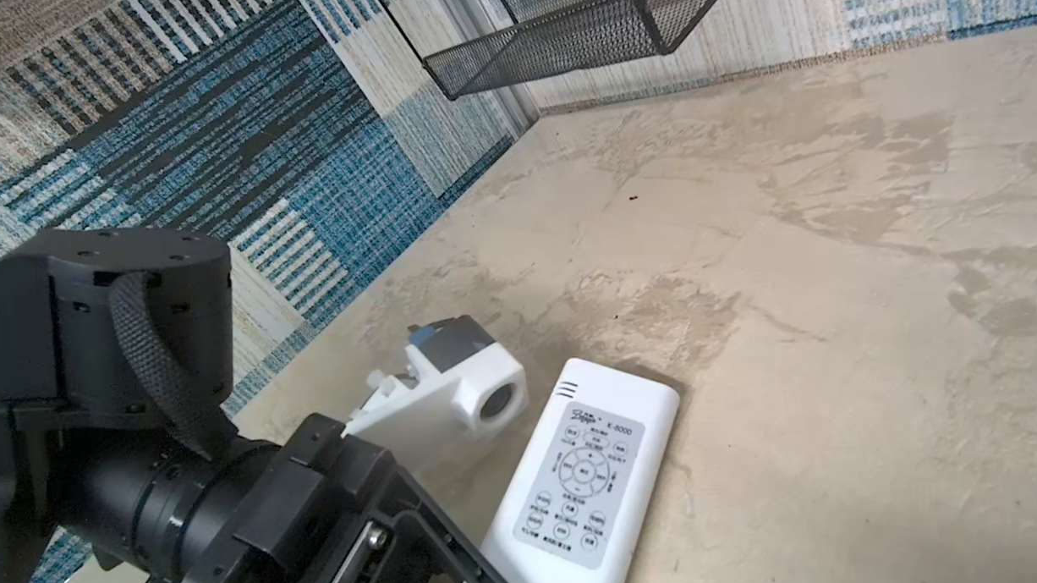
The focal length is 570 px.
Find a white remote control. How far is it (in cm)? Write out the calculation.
Location: (565, 529)
Edges: (489, 532), (626, 574)
Apparent size = √((626 - 489)² + (574 - 532)²) = 143 px
Real size ≈ 5.4 cm
Distance from the camera = focal length · real size / apparent size = 570 · 5.4 / 143 = 21.5 cm
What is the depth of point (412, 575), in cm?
21.6
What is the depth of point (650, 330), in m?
0.31
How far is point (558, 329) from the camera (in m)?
0.36
